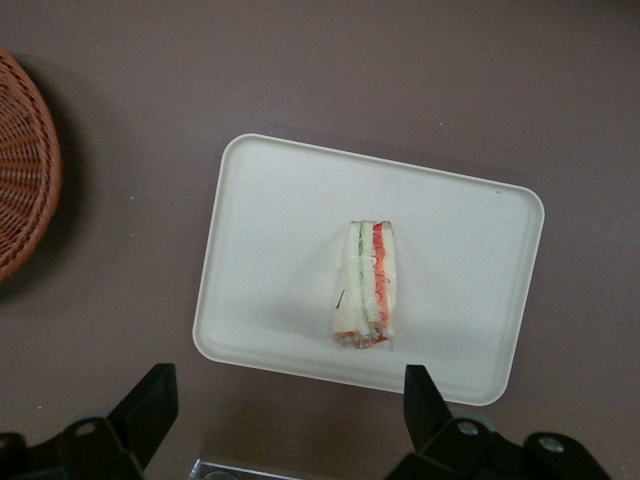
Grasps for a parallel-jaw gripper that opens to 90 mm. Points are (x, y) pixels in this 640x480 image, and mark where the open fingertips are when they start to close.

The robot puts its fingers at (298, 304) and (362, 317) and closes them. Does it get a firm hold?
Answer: No

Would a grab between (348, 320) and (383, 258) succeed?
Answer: No

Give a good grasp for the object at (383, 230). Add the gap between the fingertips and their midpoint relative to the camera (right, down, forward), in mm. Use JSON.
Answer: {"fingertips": [[330, 288], [401, 290]], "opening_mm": 83, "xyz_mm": [50, 52, 449]}

